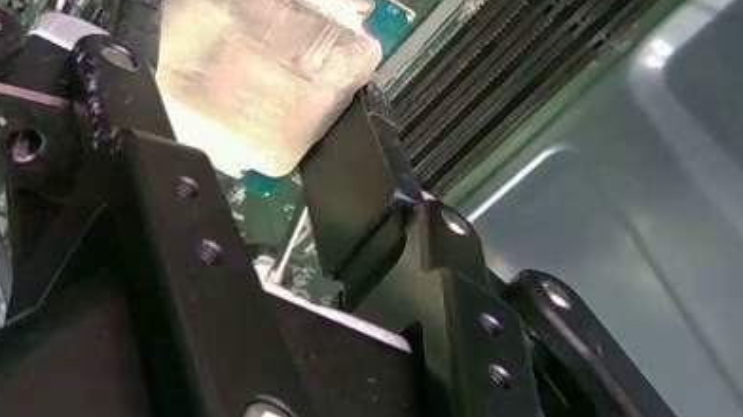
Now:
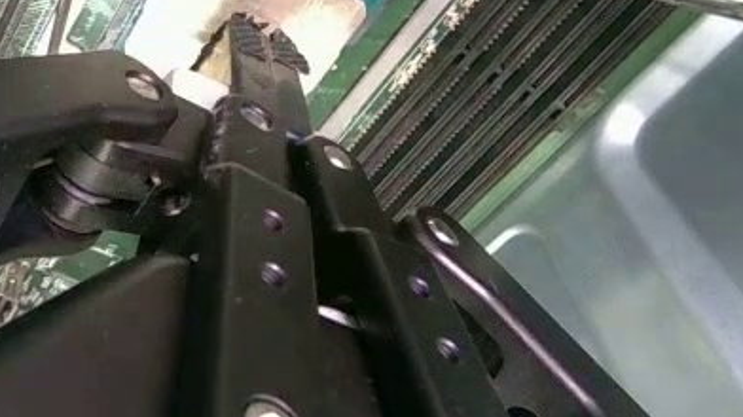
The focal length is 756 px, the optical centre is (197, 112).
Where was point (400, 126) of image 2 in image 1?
[465, 50]
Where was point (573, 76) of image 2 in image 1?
[615, 12]
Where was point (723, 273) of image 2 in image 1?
[739, 166]
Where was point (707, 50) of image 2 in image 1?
out of view
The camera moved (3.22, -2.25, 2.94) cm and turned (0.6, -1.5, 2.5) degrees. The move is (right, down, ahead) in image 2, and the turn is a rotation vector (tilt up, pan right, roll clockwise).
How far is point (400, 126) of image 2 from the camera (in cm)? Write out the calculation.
In image 1: (465, 50)
Lens distortion: small
Without the rotation = (465, 50) rotated by (-0.6, 1.5, -2.5) degrees = (484, 45)
Shift in x = 484 - 400 = 84 px
Pixels from centre = 484 - 197 = 287 px
Depth = (focal length * move right - pixels from centre * move ahead) / shift = (756 * 3.22 - 287 * 2.94) / 84 = (2434.32 - 843.78) / 84 = 1590.54 / 84 = 18.9 cm
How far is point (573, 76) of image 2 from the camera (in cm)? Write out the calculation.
In image 1: (615, 12)
Lens distortion: small
Without the rotation = (615, 12) rotated by (-0.6, 1.5, -2.5) degrees = (636, 0)
Shift in y = 0 - 76 = -76 px
Pixels from centre = 0 - 112 = -112 px
Depth = (focal length * move down - pixels from centre * move ahead) / shift = (756 * (-2.25) - (-112) * 2.94) / (-76) = (-1701 - (-329.28)) / (-76) = -1371.72 / (-76) = 18.0 cm
